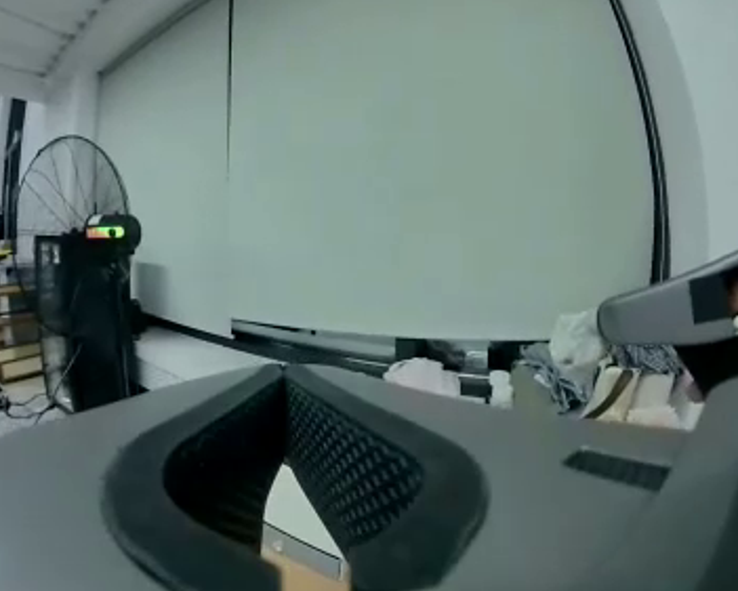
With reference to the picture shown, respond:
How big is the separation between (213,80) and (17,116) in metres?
5.592

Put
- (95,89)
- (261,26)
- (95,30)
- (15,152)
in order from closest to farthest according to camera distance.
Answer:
(261,26), (95,30), (95,89), (15,152)

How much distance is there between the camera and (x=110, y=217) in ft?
2.792

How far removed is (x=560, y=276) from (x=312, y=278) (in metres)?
0.899

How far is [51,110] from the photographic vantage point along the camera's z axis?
185.1 cm

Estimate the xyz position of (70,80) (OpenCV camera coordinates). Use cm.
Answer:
(-268.2, -186.2, 162.8)

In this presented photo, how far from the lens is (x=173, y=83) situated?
1.383 meters

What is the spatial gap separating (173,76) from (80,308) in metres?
1.486

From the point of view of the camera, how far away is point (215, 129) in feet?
4.363

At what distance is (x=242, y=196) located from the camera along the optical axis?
1.346m

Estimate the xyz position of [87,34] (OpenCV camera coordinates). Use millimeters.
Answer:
(-2191, -2016, 1319)

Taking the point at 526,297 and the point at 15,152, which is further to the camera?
the point at 15,152

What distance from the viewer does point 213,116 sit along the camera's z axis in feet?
4.332

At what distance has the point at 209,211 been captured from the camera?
1.440 m

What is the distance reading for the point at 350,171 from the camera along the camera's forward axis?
1.153 metres

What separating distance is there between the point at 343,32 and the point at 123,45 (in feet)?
6.536

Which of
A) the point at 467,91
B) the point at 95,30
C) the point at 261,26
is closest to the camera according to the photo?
the point at 467,91

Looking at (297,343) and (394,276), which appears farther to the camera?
(297,343)

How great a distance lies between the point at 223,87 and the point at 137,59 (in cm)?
113.2

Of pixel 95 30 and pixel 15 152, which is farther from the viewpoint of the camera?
pixel 15 152

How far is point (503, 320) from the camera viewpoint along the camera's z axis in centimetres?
110.5

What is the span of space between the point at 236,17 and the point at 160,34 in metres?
0.793

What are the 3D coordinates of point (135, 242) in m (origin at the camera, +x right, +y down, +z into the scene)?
(-0.836, -0.157, 0.942)
